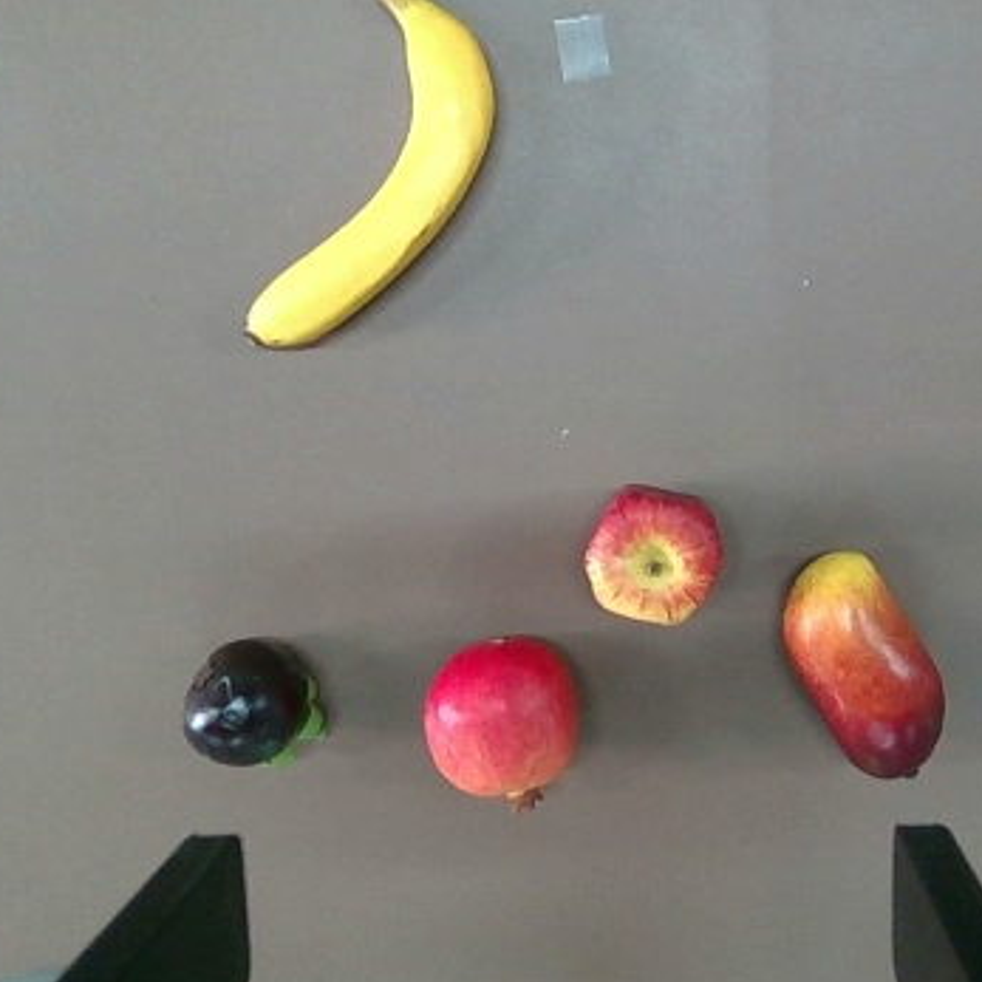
Question: To grasp the oblong red-yellow fruit at (858, 655), what opening width is needed? Answer in a sentence.
Answer: To fit around the oblong red-yellow fruit at (858, 655), the fingers should spread 0.060m.

Question: need width of the red apple at (652, 553)
Answer in a sentence.
Answer: Side to side, the width of the red apple at (652, 553) is about 0.062m.

Question: How much length does the oblong red-yellow fruit at (858, 655) have? Answer in a sentence.
Answer: The real-world length of the oblong red-yellow fruit at (858, 655) comes to approximately 0.115m.

Question: How far into the scene is the banana, counting from the camera? Tell me briefly.
Answer: The z-distance from the camera to the banana is 0.526m.

Question: Along the viewing direction, how far away is the red apple at (652, 553)? Answer in a sentence.
Answer: Looking through the camera, the red apple at (652, 553) is about 0.520m away.

Question: Depth reading at the oblong red-yellow fruit at (858, 655)? Answer in a sentence.
Answer: The picture puts the oblong red-yellow fruit at (858, 655) at a depth of 0.534m.

